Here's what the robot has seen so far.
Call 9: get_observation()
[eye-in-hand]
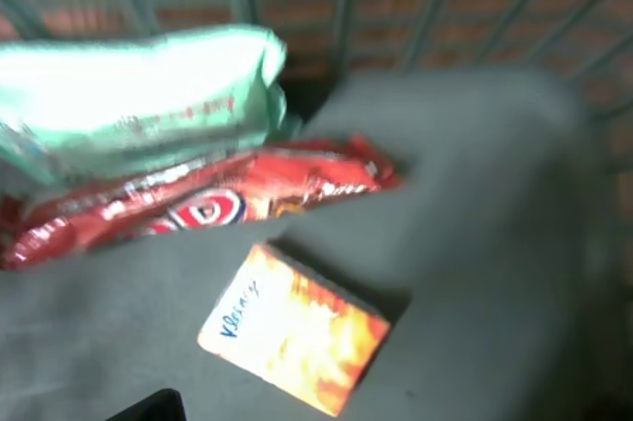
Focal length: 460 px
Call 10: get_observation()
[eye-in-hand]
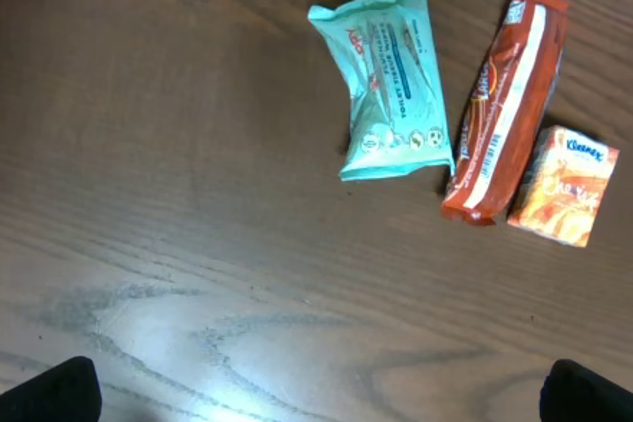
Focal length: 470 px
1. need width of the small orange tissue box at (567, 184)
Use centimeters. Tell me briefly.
Somewhere near 6 centimeters.
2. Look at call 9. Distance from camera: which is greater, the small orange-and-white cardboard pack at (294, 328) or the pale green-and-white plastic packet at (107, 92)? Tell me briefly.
I think the small orange-and-white cardboard pack.
